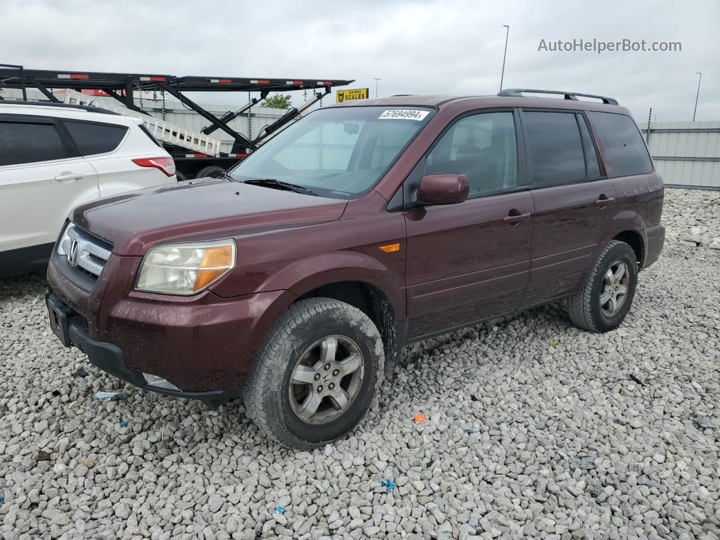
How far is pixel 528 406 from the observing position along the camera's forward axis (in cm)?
357

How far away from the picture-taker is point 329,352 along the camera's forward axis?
2830 millimetres

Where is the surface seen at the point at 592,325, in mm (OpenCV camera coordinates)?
(1904, 455, 4648)

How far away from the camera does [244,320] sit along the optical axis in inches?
99.4

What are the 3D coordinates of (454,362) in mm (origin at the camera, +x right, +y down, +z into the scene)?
(690, 673, 4121)

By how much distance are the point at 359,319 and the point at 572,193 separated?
2.09 meters

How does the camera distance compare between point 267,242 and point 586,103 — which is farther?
point 586,103

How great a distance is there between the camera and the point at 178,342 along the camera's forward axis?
8.03 feet

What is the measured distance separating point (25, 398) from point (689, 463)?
12.6ft

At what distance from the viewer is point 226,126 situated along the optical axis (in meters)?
10.1

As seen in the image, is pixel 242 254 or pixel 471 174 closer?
pixel 242 254

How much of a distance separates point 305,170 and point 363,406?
147 cm

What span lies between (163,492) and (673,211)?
13.2m

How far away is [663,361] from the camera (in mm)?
4320

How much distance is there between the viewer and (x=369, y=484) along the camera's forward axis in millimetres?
2740

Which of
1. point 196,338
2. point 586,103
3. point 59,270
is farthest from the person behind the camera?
point 586,103

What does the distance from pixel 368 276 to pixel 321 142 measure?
4.23 feet

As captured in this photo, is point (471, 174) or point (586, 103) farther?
point (586, 103)

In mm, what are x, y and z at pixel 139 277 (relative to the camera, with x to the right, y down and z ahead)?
(-980, 31, 2514)

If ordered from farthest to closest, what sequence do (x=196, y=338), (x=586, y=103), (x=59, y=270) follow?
(x=586, y=103)
(x=59, y=270)
(x=196, y=338)

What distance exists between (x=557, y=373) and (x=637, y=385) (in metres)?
0.53

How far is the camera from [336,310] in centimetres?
283

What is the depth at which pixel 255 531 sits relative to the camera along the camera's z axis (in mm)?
2439
